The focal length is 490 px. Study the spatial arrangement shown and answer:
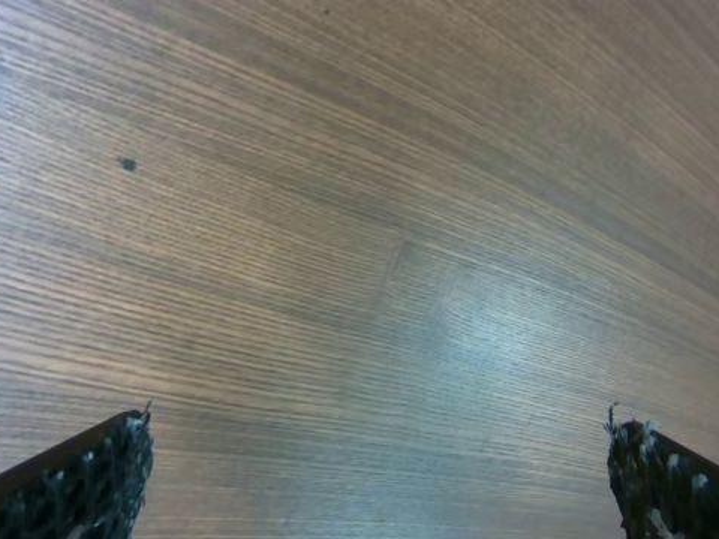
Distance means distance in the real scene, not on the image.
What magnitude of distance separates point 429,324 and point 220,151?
0.130 m

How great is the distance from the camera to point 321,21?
0.202m

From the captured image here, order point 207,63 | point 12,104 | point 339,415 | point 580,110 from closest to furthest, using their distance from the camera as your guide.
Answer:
point 12,104 < point 207,63 < point 339,415 < point 580,110

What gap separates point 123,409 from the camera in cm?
19.9

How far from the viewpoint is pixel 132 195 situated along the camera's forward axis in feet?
0.611

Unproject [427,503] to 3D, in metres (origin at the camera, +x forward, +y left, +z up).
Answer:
(0.273, -0.039, -0.133)

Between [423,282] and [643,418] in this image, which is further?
[643,418]

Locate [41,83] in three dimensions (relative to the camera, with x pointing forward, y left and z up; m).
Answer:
(0.169, 0.107, 0.063)

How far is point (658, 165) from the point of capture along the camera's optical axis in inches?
11.79

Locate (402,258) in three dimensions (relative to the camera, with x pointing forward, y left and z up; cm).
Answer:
(23.7, -2.1, 0.5)

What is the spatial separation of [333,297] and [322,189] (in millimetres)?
50

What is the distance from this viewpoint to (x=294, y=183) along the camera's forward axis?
8.25 inches

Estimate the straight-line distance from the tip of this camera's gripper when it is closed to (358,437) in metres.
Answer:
0.160

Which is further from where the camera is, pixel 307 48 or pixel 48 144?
pixel 307 48

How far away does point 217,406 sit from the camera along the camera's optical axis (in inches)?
8.45

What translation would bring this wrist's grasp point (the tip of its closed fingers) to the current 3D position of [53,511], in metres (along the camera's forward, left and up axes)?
(-0.023, 0.049, -0.001)

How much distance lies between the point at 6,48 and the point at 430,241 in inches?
7.06

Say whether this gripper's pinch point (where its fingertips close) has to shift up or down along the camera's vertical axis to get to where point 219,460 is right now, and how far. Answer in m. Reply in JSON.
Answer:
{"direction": "down", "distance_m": 0.051}

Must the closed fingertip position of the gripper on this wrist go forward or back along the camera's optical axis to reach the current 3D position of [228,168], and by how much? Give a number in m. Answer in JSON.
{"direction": "forward", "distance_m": 0.103}

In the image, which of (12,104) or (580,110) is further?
(580,110)

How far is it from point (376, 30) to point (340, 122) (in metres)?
0.043

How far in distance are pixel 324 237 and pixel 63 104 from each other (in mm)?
107

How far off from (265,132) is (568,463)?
11.17 inches

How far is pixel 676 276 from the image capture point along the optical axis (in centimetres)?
32.9

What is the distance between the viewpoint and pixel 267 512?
23.4 centimetres

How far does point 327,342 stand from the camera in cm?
23.0

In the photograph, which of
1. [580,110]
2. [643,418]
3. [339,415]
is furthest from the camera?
[643,418]
